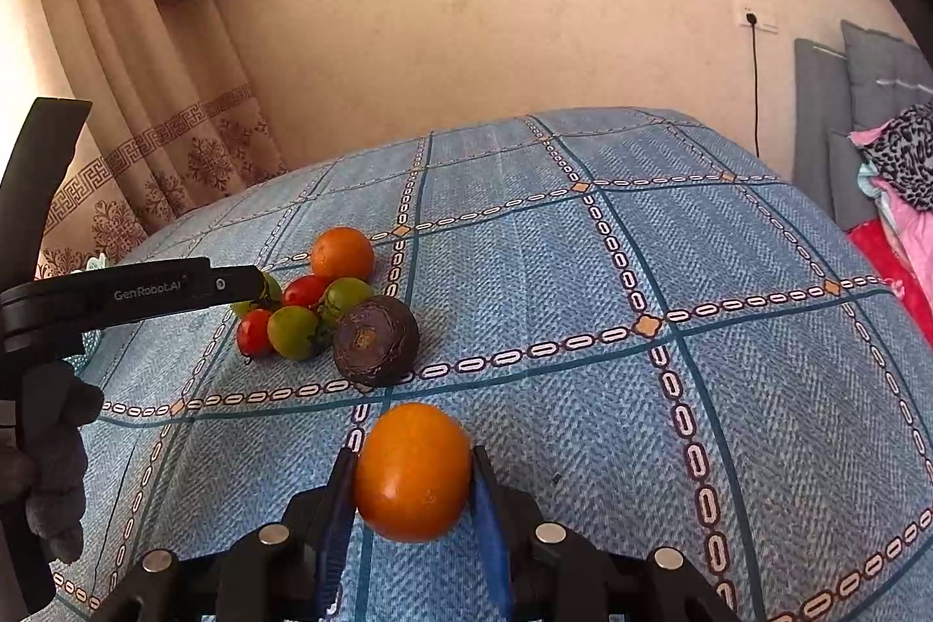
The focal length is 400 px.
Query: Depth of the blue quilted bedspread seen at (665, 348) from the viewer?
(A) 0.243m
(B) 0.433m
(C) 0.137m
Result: C
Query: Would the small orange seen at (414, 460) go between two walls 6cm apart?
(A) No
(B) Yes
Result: B
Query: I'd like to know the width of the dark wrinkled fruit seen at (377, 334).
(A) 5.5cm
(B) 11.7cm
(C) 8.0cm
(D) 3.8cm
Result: D
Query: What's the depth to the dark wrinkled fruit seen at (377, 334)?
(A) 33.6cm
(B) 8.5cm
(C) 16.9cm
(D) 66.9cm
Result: C
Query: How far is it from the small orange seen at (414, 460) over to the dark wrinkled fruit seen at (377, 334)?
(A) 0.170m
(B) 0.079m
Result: B
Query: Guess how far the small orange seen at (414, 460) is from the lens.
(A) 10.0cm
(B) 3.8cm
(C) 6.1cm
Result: A
